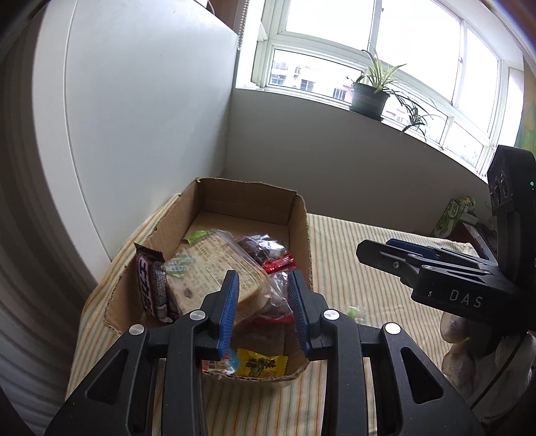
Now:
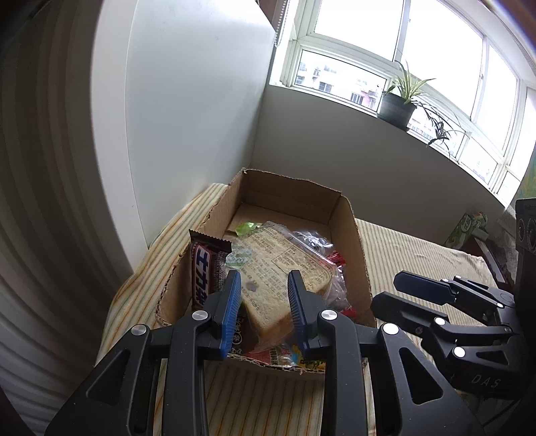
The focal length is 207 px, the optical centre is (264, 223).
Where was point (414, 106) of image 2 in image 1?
[387, 94]
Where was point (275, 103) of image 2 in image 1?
[244, 107]
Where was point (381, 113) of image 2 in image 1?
[353, 106]
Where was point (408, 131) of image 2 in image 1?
[382, 121]
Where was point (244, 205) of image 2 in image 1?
[202, 213]
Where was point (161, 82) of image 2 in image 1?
[103, 110]
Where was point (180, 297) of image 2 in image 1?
[130, 304]
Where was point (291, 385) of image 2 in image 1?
[238, 390]
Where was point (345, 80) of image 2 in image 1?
[320, 77]
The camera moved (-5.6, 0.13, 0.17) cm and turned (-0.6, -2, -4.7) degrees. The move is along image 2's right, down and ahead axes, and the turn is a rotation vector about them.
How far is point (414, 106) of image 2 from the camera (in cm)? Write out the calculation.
In image 1: (387, 94)
Lens distortion: too large to triangulate
Depth ≈ 52.1 cm
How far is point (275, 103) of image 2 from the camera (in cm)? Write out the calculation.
In image 1: (244, 107)
Lens distortion: too large to triangulate
Depth ≈ 62.5 cm
